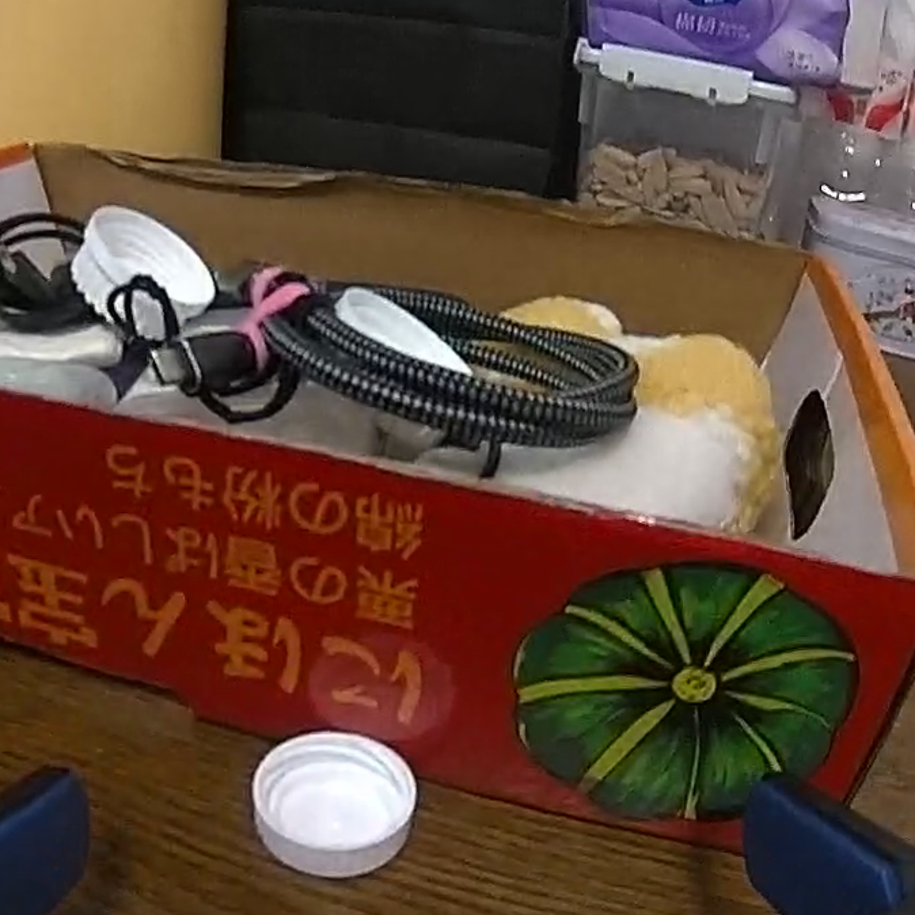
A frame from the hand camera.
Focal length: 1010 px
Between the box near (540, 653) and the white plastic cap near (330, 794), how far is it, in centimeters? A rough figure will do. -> About 5 cm.
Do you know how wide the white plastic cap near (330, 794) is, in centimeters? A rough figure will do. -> Something like 3 cm.
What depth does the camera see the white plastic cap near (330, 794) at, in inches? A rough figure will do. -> 7 in or so.
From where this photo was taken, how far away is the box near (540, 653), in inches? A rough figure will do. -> Maybe 7 in.
